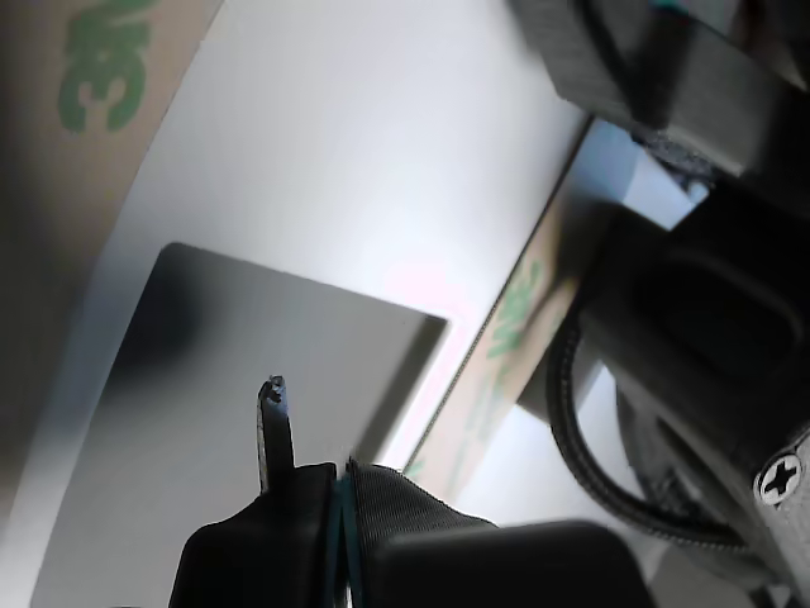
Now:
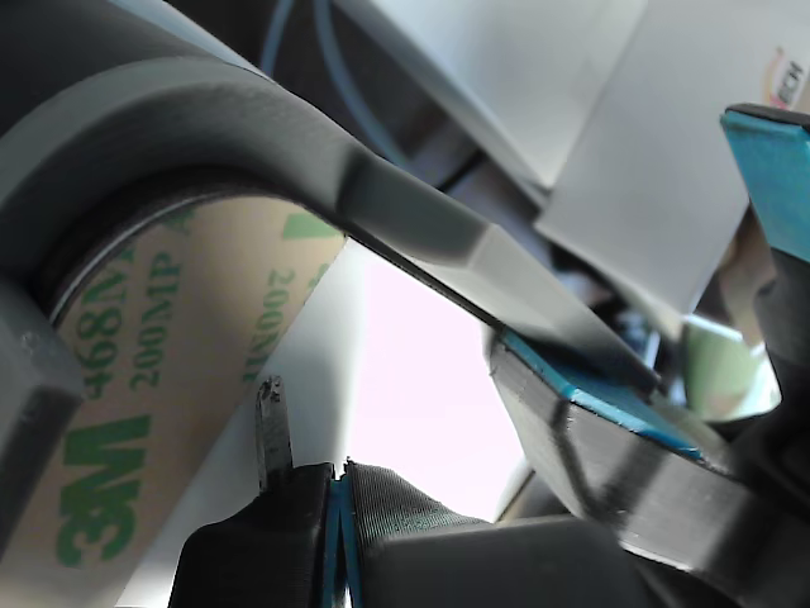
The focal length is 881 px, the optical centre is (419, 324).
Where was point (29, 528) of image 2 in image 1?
[30, 75]
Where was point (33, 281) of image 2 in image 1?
out of view
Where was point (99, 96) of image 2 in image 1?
out of view
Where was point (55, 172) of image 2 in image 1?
out of view
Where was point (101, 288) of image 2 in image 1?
out of view
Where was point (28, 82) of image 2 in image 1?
out of view
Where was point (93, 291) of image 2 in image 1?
out of view
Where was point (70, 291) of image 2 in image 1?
out of view
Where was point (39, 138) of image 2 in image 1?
out of view
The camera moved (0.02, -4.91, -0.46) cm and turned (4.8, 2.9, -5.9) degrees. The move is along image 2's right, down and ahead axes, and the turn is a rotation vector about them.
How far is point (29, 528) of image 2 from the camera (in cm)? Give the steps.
In image 1: (30, 75)
Lens distortion: too large to triangulate
Estimated depth ≈ 8.9 cm
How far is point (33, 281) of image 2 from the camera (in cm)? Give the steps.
In image 1: out of view, so can't triangulate
Estimated depth ≈ 8.2 cm
